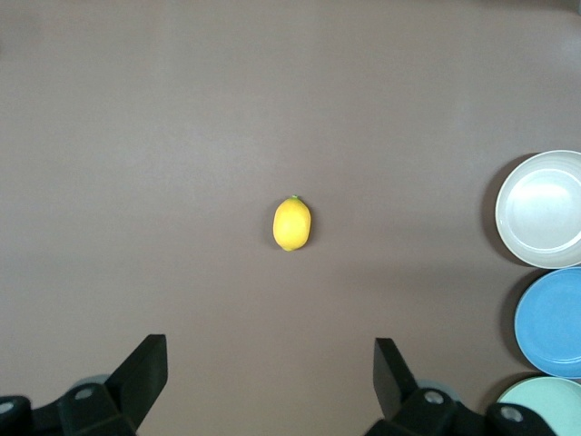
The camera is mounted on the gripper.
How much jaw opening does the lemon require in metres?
~0.060m

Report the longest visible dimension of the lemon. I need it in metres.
~0.090m

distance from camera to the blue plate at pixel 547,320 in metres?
~0.615m

